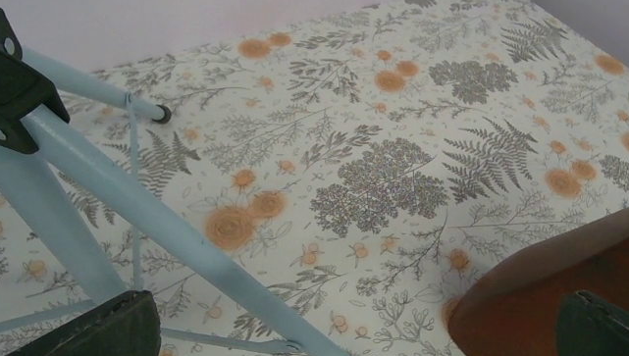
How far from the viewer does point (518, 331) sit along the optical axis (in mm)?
285

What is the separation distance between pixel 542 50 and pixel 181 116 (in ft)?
1.731

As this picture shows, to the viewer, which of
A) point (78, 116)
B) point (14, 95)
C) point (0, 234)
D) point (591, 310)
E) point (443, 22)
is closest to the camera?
point (591, 310)

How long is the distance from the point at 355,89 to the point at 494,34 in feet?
0.895

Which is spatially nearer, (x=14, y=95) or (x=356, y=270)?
(x=14, y=95)

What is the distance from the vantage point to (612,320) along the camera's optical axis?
0.236ft

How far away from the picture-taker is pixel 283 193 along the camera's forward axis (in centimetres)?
42.2

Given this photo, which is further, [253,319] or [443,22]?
[443,22]

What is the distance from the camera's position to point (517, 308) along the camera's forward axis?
0.278 m

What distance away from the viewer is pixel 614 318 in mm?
73

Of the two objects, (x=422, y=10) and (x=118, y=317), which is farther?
(x=422, y=10)

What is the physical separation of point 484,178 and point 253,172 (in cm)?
24.7

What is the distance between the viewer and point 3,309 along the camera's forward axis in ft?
1.119

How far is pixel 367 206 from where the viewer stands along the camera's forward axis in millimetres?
419

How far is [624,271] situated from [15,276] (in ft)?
1.395

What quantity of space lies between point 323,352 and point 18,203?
15.7 cm

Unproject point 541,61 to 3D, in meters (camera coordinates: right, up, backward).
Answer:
(0.337, 0.173, -0.596)

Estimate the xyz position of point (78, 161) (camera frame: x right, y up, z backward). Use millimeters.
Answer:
(-78, 6, -147)

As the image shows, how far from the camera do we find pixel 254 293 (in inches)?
7.75

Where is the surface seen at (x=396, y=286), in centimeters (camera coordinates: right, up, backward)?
(7.3, -9.5, -37.1)

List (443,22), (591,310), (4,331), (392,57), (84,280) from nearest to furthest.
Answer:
(591,310), (84,280), (4,331), (392,57), (443,22)

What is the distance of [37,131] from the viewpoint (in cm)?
14.0

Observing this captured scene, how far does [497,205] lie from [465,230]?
5.4 cm
